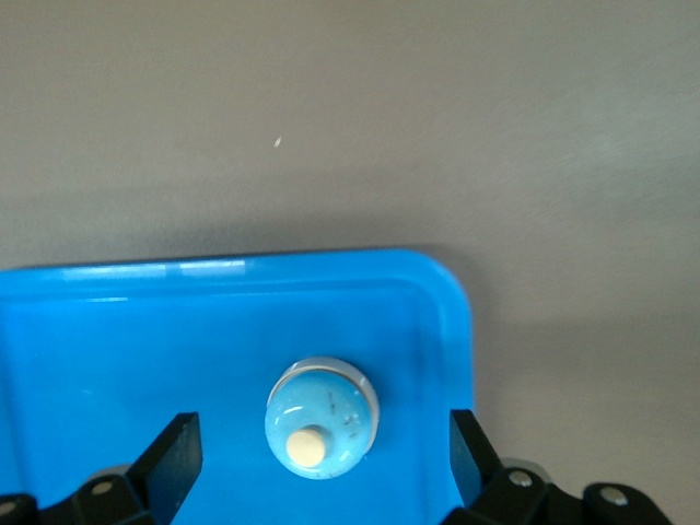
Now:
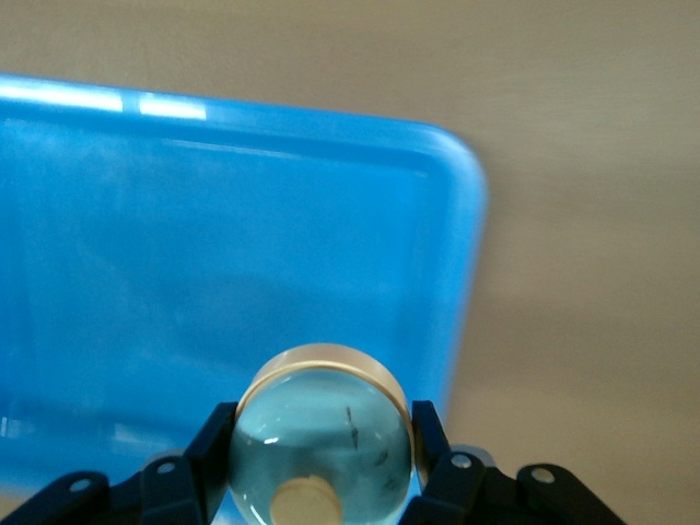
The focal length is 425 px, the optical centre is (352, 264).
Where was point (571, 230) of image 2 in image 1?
[576, 319]
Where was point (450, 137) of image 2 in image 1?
[424, 256]
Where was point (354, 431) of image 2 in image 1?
moved
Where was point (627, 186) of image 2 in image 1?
[624, 265]
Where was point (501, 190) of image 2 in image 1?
[492, 291]
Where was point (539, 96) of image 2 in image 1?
[509, 195]
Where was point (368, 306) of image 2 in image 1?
[380, 427]
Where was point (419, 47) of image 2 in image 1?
[381, 173]
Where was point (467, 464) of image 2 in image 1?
on the gripper
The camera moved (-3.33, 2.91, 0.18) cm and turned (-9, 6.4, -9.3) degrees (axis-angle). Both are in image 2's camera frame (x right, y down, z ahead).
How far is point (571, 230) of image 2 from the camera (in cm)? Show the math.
Match in image 1: (576, 319)
Lens distortion: small
Without the rotation = (576, 319) rotated by (9, -6.4, 9.3) degrees = (510, 281)
Parallax in x = 510 - 571 = -61 px
Pixels from centre = 510 - 352 = 158 px
Depth = (focal length * move right - pixels from centre * move ahead) / parallax = (425 * (-3.33) - 158 * 0.18) / (-61) = (-1415.25 - 28.44) / (-61) = -1443.69 / (-61) = 23.7 cm
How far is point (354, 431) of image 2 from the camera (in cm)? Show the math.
Match in image 1: it moved, so can't triangulate
Depth: about 12.2 cm
